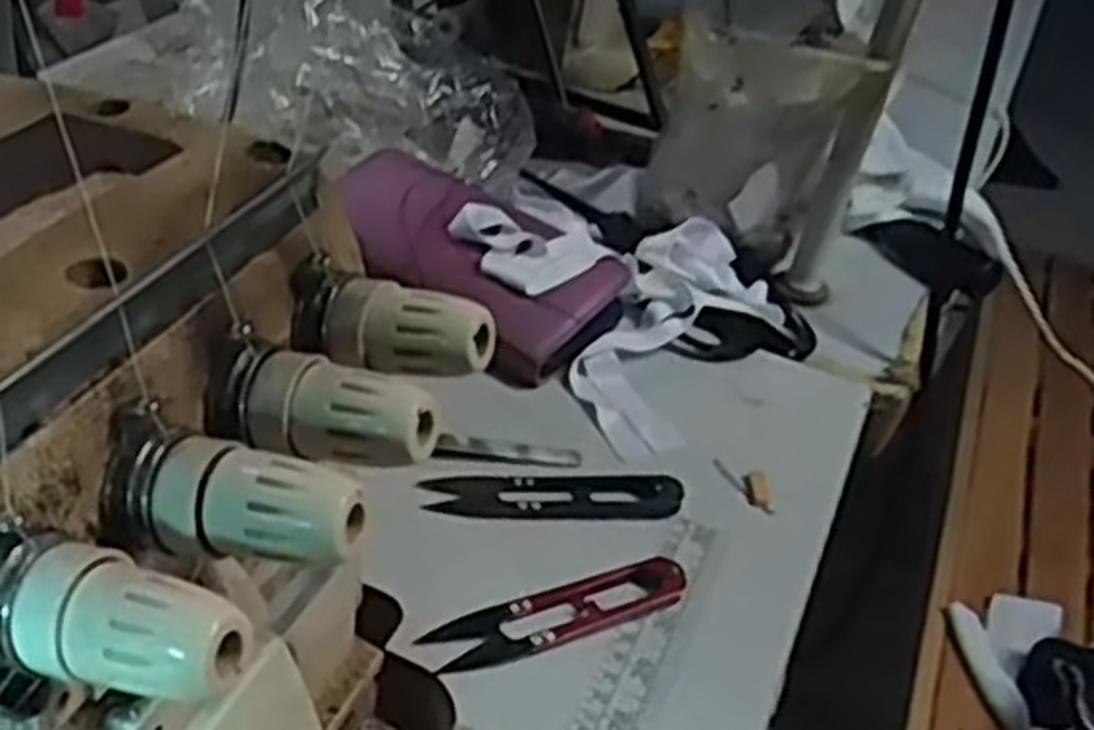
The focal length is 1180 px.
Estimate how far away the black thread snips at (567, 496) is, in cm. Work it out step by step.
Edge pixels: (421, 489), (684, 489)
Actual size ≈ 10.5 cm
Size in pixels = 684 - 421 = 263 px
Distance = focal length × actual size / size in pixels = 1180 × 10.5 / 263 = 47.1 cm
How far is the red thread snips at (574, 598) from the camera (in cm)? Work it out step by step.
Edge pixels: (413, 644), (679, 563)
Actual size ≈ 10.0 cm
Size in pixels = √((679 - 413)² + (644 - 563)²) = 278 px
Distance = focal length × actual size / size in pixels = 1180 × 10.0 / 278 = 42.4 cm
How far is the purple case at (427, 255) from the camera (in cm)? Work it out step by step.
Edge pixels: (338, 180), (614, 325)
Actual size ≈ 15.0 cm
Size in pixels = √((614 - 338)² + (325 - 180)²) = 312 px
Distance = focal length × actual size / size in pixels = 1180 × 15.0 / 312 = 56.7 cm
